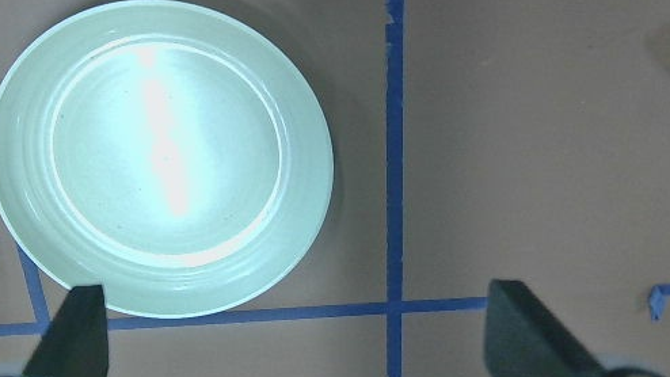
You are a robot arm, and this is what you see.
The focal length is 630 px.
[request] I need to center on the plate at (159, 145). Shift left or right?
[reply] left
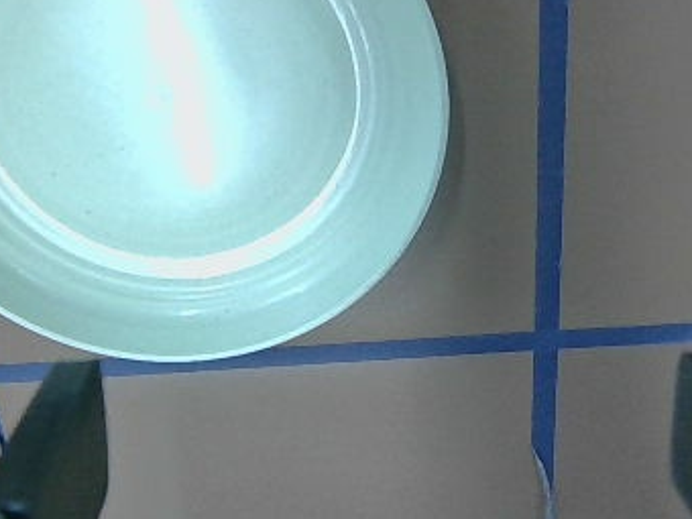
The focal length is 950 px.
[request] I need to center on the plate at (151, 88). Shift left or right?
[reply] left
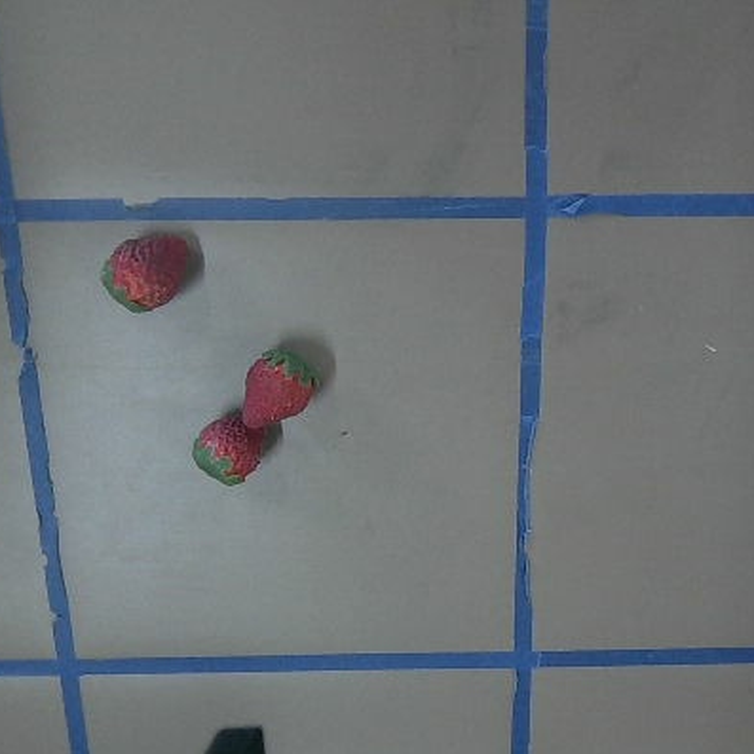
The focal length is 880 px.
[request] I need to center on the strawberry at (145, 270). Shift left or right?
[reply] left
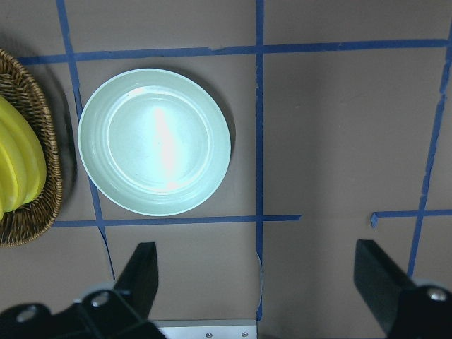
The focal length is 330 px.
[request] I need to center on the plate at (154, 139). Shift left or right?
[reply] left
